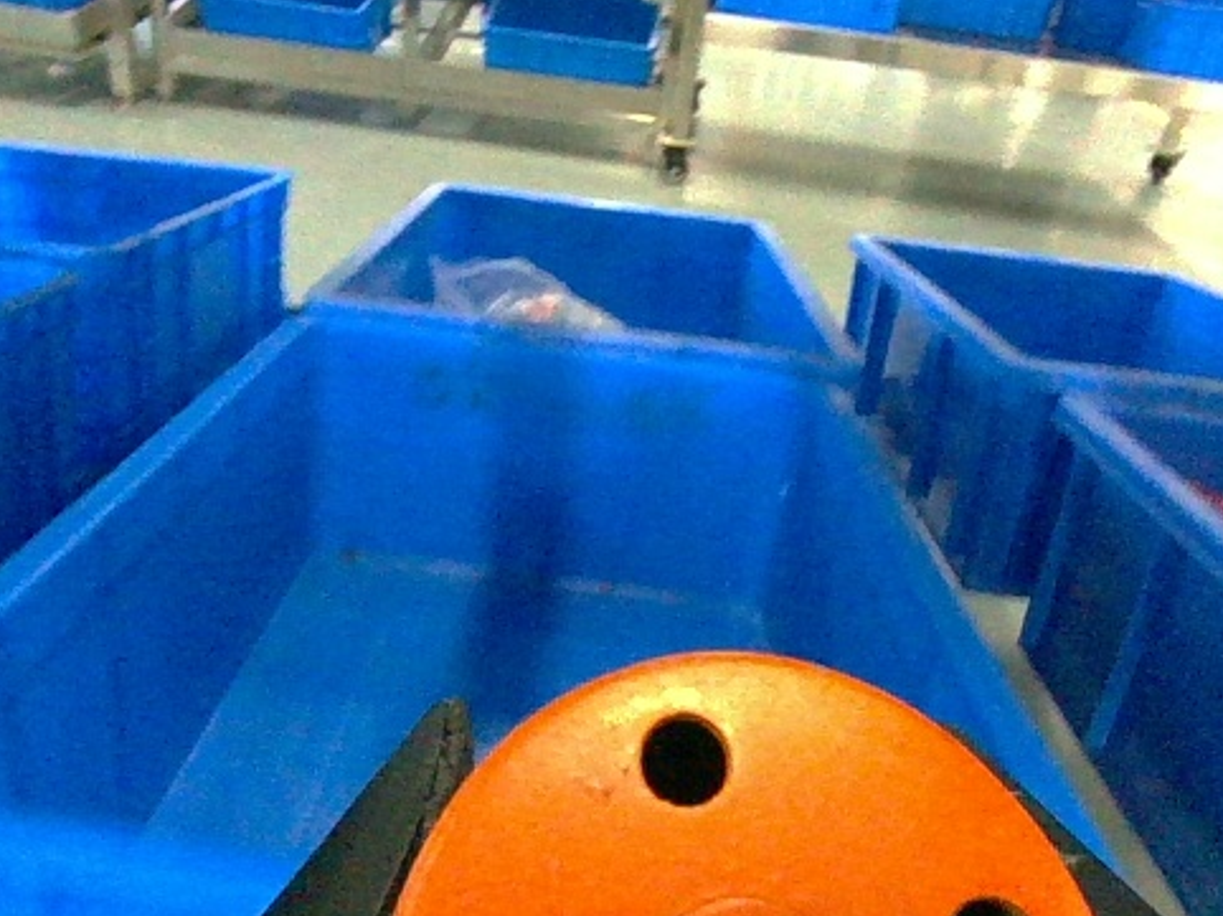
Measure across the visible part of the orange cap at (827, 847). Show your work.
Physical size: about 4.0 cm
Endpoints: (425, 847), (1054, 847)
Size in pixels = 1054 - 425 = 629 px
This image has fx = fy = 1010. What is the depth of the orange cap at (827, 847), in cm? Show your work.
Distance from the camera = focal length * physical size / size in pixels = 1010 * 4.0 / 629 = 6.4 cm
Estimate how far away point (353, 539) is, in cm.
65.2
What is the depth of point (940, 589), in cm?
38.4
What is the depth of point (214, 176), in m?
1.03
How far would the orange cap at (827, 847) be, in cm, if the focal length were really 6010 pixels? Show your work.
Distance from the camera = focal length * physical size / size in pixels = 6010 * 4.0 / 629 = 38.2 cm
